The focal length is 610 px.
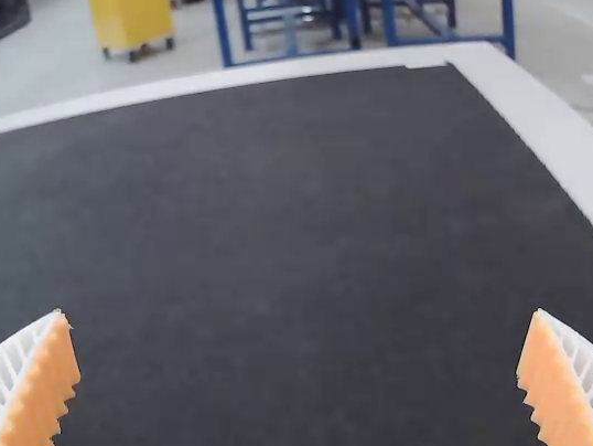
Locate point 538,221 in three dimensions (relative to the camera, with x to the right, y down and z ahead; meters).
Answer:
(0.210, -0.002, 0.491)

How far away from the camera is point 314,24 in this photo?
15.166ft

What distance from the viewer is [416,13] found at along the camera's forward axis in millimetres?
3922

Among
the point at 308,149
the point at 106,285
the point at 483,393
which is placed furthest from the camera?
the point at 308,149

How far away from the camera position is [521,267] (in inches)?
17.24

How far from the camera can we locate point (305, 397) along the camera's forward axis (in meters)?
0.356

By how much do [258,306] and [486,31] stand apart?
4.011 m

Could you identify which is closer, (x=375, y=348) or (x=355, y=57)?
(x=375, y=348)

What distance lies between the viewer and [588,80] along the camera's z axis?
3.107 metres

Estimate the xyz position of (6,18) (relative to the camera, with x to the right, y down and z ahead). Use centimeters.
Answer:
(-373.6, -267.2, 655.9)

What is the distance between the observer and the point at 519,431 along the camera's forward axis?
0.304 metres

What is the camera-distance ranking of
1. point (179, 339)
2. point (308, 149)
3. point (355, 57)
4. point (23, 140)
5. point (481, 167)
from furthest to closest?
point (355, 57), point (23, 140), point (308, 149), point (481, 167), point (179, 339)

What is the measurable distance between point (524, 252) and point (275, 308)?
0.663 feet

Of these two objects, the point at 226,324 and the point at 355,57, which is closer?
the point at 226,324

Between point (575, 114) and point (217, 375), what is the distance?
1.897 ft

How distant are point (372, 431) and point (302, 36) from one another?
4268 millimetres

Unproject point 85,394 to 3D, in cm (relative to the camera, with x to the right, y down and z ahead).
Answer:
(-14.3, 11.6, 37.6)

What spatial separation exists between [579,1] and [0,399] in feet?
20.967

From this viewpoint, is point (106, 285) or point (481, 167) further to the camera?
point (481, 167)

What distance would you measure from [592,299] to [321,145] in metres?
0.382

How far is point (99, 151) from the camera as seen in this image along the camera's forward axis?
78.4cm

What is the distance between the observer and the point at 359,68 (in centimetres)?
95.4

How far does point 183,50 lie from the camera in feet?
14.801
